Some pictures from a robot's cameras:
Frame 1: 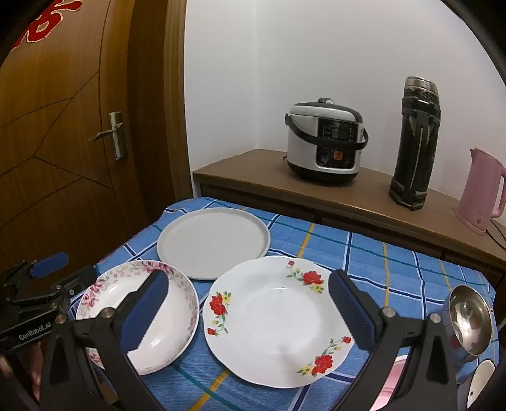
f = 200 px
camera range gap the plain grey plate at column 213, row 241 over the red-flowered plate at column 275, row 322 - 0.141 m
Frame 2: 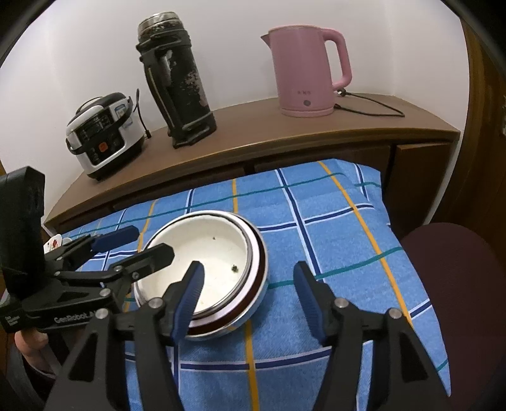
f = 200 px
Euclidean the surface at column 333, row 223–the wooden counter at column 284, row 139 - 0.184 m
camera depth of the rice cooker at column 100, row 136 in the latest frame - 0.342 m
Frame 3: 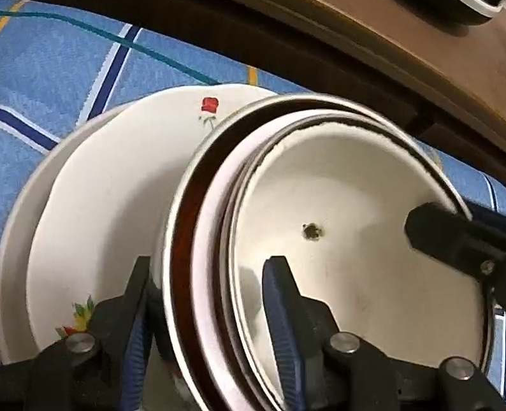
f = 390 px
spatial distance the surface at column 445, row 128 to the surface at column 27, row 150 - 0.323 m
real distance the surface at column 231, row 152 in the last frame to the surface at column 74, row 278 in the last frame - 0.066 m
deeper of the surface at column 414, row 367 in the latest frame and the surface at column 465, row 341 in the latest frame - the surface at column 465, row 341 in the latest frame
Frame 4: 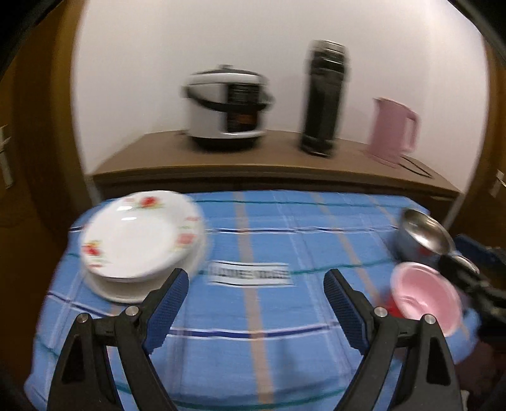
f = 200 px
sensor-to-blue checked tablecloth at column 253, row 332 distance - 0.169 m
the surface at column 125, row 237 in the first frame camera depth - 0.604 m
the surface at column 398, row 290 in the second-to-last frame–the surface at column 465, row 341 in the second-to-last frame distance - 0.039 m
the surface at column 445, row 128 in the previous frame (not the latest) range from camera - 0.317 m
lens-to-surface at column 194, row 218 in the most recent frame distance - 0.248 m
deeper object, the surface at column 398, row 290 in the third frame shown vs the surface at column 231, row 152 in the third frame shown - the surface at column 398, row 290 in the third frame shown
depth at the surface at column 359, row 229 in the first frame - 0.372 m
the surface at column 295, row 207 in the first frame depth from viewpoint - 0.439 m
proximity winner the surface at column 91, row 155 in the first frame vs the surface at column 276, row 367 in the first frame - the surface at column 276, row 367 in the first frame
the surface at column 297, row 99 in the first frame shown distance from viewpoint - 0.657 m
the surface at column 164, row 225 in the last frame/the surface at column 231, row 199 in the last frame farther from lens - the surface at column 231, row 199 in the last frame
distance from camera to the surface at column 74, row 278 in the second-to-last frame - 0.116 m
